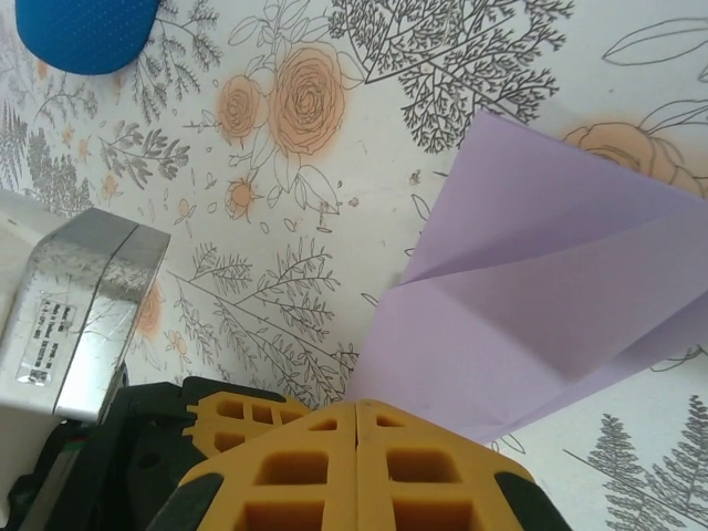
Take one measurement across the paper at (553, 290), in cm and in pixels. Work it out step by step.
Physical span ≈ 8.2 cm
Edges: (496, 436), (605, 160)
Span in the image = √((605 - 496)² + (436 - 160)²) = 297 px
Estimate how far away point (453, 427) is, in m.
0.14
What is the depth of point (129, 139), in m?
0.26
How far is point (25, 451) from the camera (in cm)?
12.1
